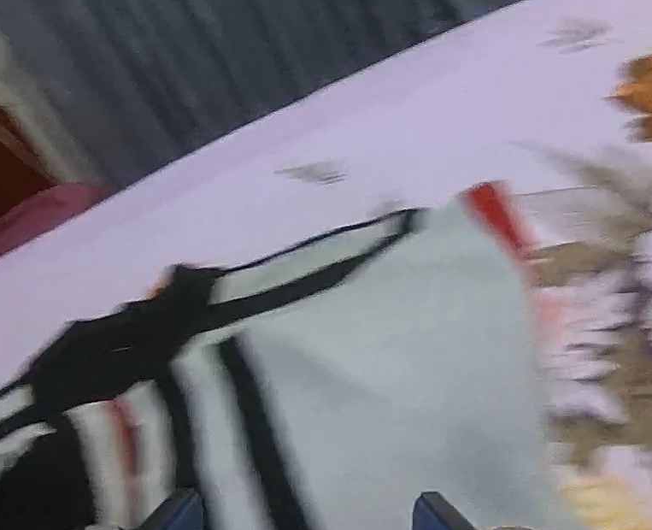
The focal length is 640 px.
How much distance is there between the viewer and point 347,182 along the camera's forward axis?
40.2 cm

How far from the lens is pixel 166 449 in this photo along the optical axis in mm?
279

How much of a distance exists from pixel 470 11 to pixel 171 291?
1.27 m

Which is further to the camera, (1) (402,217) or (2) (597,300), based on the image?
(1) (402,217)

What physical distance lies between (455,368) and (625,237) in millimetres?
105

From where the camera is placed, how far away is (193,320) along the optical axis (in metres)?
0.35

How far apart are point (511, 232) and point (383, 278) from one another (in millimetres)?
65

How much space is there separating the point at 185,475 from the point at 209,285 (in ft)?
0.45

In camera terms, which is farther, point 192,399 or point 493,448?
point 192,399

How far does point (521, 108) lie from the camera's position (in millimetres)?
384

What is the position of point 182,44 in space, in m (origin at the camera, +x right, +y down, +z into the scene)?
(-0.345, -0.548, 1.461)

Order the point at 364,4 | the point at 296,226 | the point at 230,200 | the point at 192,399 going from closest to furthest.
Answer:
the point at 192,399 → the point at 296,226 → the point at 230,200 → the point at 364,4

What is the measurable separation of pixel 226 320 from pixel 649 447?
222mm

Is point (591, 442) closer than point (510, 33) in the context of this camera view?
Yes

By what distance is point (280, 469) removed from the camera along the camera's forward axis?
240 mm

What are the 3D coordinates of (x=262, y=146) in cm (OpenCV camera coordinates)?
(-5.1, -9.8, 51.2)

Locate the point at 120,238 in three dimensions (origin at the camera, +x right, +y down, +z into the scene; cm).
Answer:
(-16.9, -2.5, 50.3)

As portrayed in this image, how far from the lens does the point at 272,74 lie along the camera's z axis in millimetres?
1521

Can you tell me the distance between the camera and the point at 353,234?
0.35 meters

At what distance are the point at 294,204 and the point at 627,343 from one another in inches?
9.45

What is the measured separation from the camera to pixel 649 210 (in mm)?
270

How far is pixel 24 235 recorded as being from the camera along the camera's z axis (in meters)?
1.54

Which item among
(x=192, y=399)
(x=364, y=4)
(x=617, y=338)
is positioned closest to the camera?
(x=617, y=338)
